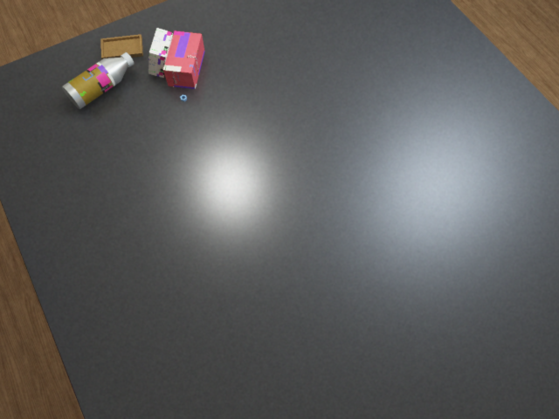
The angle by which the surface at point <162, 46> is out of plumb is 75°.
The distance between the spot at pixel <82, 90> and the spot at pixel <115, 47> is 7 inches.
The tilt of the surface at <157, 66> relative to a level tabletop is 90°.
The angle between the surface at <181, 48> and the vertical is 90°.
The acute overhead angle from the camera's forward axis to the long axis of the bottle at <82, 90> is 44°.
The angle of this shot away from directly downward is 24°.
